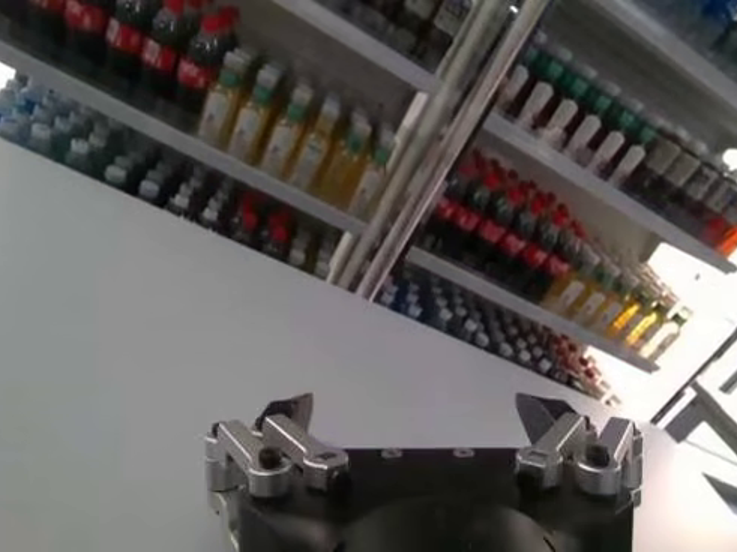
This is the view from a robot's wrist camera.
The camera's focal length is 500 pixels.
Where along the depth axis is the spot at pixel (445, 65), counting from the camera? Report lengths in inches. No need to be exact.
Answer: 43 in.
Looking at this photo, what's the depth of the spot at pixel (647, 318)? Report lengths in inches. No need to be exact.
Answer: 53 in.
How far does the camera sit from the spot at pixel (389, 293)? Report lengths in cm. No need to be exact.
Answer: 131 cm.
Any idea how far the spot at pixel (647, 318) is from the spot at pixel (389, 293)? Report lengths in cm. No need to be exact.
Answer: 73 cm.
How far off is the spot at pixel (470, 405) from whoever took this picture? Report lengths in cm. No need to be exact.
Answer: 58 cm.
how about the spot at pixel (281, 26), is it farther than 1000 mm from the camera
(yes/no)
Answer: Yes.
